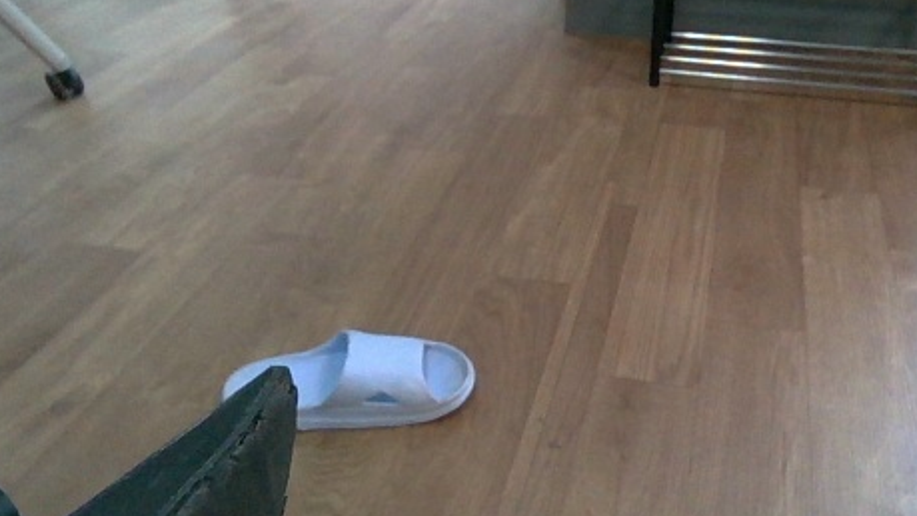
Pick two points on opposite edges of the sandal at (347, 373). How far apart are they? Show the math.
Physical span ≈ 8.9 cm
Endpoints: (346, 331), (350, 428)
Apparent span = √((350 − 346)² + (428 − 331)²) = 97 px
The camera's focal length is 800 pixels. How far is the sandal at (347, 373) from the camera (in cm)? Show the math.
Depth = focal length × physical span ÷ apparent span = 800 × 8.9 ÷ 97 = 73.4 cm
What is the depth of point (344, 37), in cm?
162.0
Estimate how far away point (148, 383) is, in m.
0.802
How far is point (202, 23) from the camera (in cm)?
169.1
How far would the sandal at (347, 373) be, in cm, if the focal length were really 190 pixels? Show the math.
Depth = focal length × physical span ÷ apparent span = 190 × 8.9 ÷ 97 = 17.4 cm
